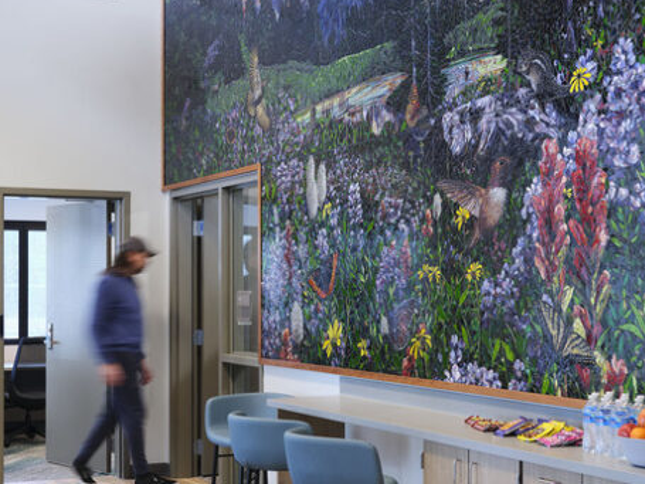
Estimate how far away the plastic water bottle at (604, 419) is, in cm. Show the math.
Opposite edges: (606, 392), (605, 455)
Real size ≈ 22.4 cm
Size in pixels = √((606 - 605)² + (455 - 392)²) = 63 px
Focal length ≈ 1070 px
Depth = focal length × real size / size in pixels = 1070 × 22.4 / 63 = 380.4 cm
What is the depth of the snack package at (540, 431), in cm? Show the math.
Opposite edges: (518, 439), (563, 421)
Real size ≈ 18.8 cm
Size in pixels = √((563 - 518)² + (439 - 421)²) = 48 px
Depth = focal length × real size / size in pixels = 1070 × 18.8 / 48 = 419.1 cm
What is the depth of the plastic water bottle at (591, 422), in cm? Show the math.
Opposite edges: (591, 393), (591, 453)
Real size ≈ 21.7 cm
Size in pixels = 453 - 393 = 60 px
Depth = focal length × real size / size in pixels = 1070 × 21.7 / 60 = 387.0 cm
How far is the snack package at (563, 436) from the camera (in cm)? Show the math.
Opposite edges: (538, 440), (583, 437)
Real size ≈ 16.7 cm
Size in pixels = √((583 - 538)² + (440 - 437)²) = 45 px
Depth = focal length × real size / size in pixels = 1070 × 16.7 / 45 = 397.1 cm
